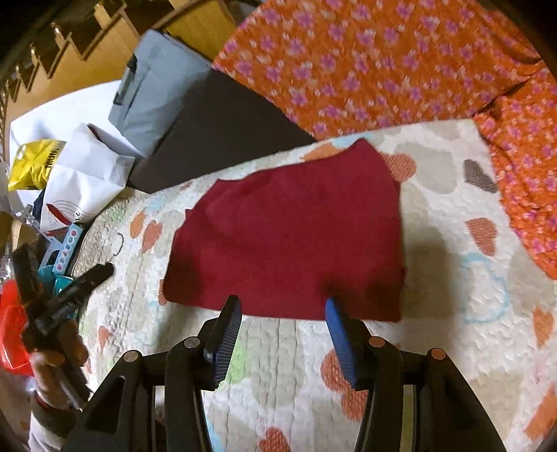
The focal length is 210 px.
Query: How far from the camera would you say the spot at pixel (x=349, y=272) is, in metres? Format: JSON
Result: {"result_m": 0.246}
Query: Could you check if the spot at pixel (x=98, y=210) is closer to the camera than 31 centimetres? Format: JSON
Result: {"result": false}
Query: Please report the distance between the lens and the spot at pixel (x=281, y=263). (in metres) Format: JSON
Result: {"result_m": 0.282}
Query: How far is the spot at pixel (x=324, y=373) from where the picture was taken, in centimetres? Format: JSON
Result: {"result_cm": 20.5}
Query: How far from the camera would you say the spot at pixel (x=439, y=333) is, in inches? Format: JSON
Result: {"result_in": 7.1}
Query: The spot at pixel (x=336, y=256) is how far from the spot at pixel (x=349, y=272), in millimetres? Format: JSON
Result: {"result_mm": 27}
